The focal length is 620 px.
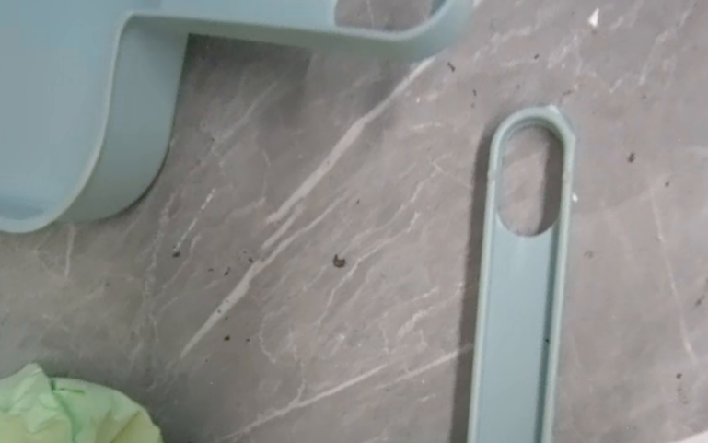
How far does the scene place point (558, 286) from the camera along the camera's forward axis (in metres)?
0.129

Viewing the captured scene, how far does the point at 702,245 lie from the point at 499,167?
4.6 cm

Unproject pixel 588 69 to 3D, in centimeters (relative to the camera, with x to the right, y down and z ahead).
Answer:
(5.2, -3.1, 13.9)

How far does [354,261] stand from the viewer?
0.152 m

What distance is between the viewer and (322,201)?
0.157m

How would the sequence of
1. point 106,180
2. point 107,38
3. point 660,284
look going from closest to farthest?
point 660,284
point 106,180
point 107,38

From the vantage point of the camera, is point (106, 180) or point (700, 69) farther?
point (106, 180)

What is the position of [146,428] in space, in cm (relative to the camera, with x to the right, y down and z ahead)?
(-5.0, 4.7, 14.9)

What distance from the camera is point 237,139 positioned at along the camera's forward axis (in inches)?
6.54

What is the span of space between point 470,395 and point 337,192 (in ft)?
0.183

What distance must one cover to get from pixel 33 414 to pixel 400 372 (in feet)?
0.299

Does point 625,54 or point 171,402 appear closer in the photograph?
point 625,54

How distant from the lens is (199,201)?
6.62 inches

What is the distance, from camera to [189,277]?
16.7cm

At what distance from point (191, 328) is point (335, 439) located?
4.7 centimetres

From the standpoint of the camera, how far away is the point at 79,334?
0.176m

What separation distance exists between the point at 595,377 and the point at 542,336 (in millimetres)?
15

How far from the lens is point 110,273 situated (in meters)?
0.175

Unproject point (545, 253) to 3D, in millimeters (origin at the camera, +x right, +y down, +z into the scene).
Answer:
(42, 7, 133)

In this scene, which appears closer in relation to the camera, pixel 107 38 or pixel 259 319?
pixel 259 319

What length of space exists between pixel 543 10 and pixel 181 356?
119mm

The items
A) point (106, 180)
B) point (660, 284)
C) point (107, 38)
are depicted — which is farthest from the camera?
point (107, 38)

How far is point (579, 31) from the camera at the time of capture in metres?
0.141
